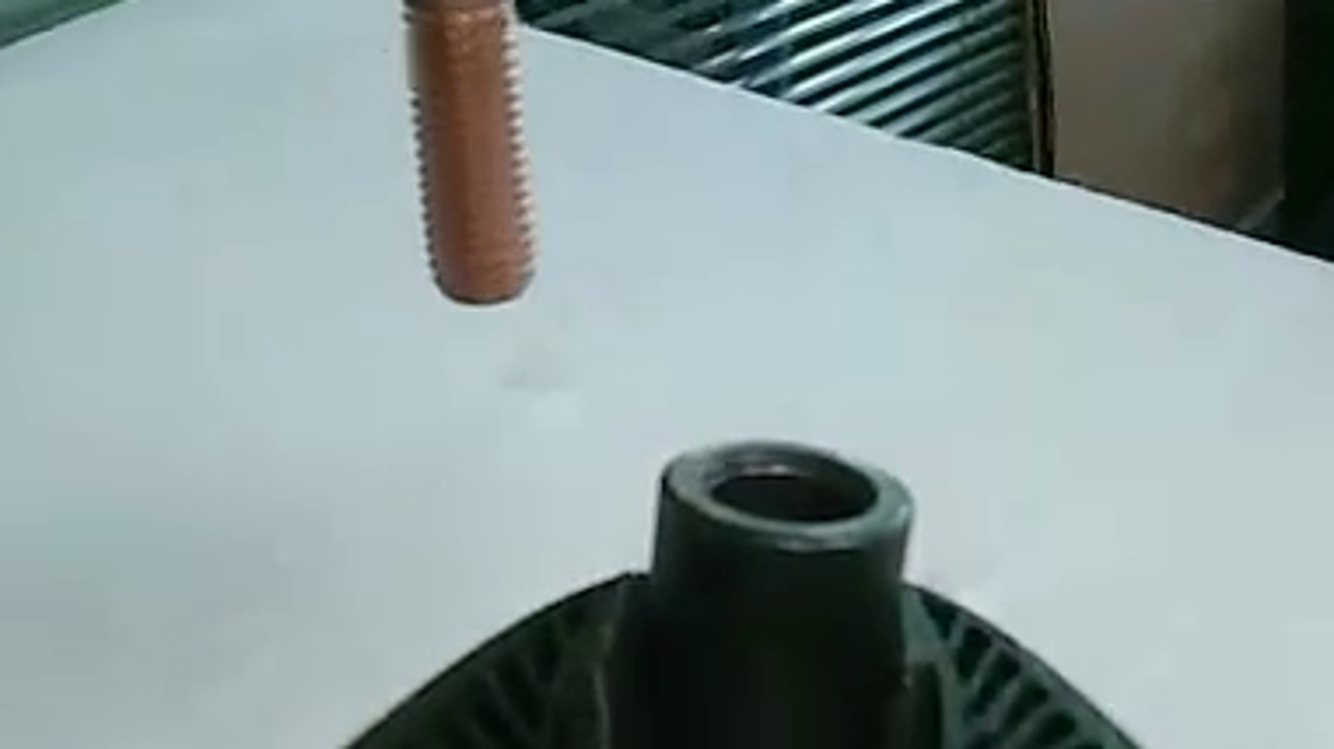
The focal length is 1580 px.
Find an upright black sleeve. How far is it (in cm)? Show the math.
Position in the image: (765, 701)
Edges: (625, 679), (900, 732)
Apparent size = sqrt((900 - 625)^2 + (732 - 679)^2) = 280 px
Actual size ≈ 2.2 cm
Distance from the camera = focal length * actual size / apparent size = 1580 * 2.2 / 280 = 12.4 cm
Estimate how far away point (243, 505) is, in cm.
39.6
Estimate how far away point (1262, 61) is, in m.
1.795
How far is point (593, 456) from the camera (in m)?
0.411
